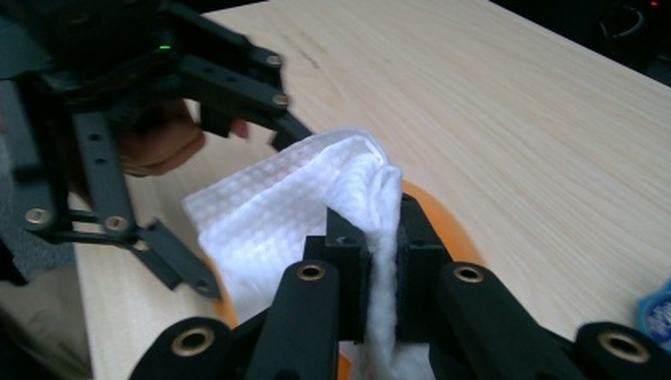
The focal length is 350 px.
Please give distance of the surface at x=602, y=85 from the surface at x=269, y=103.
Answer: 41.4 centimetres
How far is the surface at x=269, y=103 from me, looking through this camera?
Answer: 15.2 centimetres
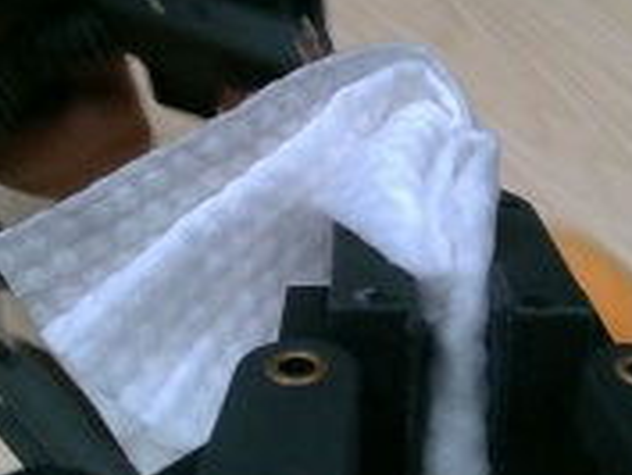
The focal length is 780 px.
Please give distance of the surface at x=626, y=119 from the surface at x=437, y=394.
Answer: 26.0 centimetres
How far is the surface at x=626, y=119 from me, looking through this camera?
Answer: 31.0 centimetres
